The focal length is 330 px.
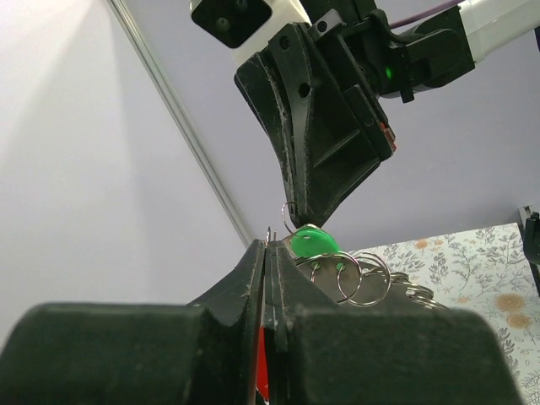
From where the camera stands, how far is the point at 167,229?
86.0 cm

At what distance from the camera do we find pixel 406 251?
763 millimetres

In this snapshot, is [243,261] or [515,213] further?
[515,213]

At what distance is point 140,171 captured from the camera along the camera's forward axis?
0.835 metres

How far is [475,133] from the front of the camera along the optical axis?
27.10 inches

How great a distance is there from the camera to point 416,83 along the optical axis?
0.283 m

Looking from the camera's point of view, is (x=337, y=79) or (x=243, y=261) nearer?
(x=243, y=261)

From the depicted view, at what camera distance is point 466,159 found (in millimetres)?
718

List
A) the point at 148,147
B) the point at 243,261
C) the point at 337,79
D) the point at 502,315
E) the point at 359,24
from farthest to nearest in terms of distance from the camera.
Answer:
the point at 148,147, the point at 502,315, the point at 359,24, the point at 337,79, the point at 243,261

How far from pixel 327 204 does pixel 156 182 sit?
77.6 centimetres

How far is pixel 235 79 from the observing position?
0.215m

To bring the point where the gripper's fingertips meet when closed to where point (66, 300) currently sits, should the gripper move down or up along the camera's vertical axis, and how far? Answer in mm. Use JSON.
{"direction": "down", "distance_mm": 164}

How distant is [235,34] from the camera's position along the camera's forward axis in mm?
219

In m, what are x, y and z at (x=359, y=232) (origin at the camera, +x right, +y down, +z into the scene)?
(0.243, 0.071, 0.909)

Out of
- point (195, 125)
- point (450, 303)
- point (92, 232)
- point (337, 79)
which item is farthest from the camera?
point (195, 125)

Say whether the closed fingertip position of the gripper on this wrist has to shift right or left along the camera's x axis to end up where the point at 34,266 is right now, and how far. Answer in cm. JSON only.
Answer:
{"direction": "left", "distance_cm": 43.9}

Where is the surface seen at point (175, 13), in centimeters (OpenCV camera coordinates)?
(-25.3, -50.4, 84.8)

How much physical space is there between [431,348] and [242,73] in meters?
0.206

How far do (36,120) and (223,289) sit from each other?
769 millimetres

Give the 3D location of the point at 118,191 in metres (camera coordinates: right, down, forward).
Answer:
(-0.364, -0.038, 0.774)

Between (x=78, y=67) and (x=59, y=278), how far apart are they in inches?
19.23

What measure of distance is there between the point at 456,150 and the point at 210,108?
0.641 m

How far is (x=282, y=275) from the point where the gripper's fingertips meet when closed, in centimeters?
5.1

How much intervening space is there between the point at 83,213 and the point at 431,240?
77.8 centimetres

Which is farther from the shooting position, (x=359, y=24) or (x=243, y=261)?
(x=359, y=24)

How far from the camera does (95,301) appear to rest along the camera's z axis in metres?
0.675

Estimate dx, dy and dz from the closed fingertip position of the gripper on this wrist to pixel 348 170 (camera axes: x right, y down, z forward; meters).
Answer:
(0.049, -0.040, 0.045)
